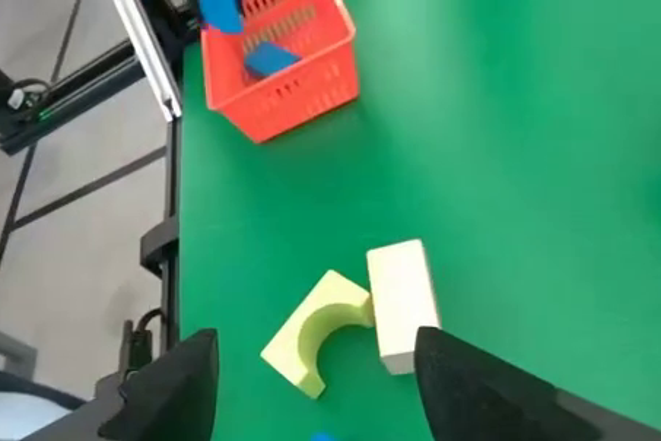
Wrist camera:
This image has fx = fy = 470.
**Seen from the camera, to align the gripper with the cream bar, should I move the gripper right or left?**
right

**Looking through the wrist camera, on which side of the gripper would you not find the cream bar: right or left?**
left

